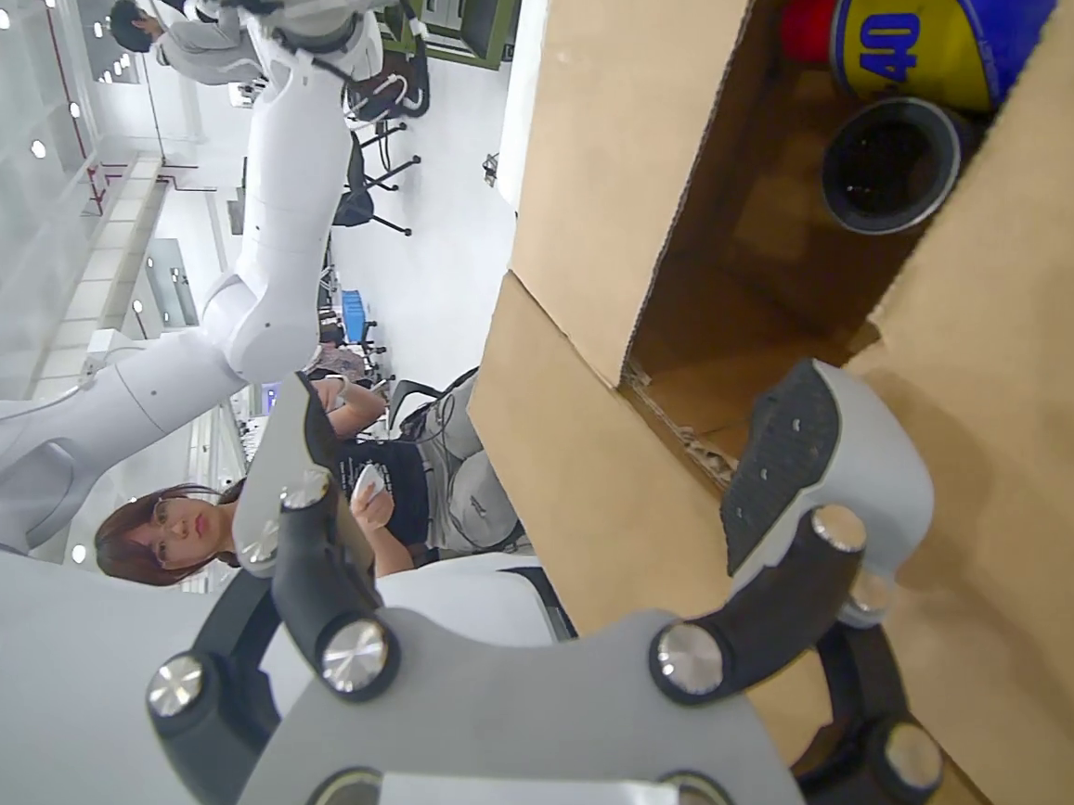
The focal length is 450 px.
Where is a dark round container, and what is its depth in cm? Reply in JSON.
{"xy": [893, 165], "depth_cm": 16.4}
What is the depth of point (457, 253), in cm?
247.3
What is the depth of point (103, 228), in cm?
456.7
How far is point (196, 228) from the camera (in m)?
4.953
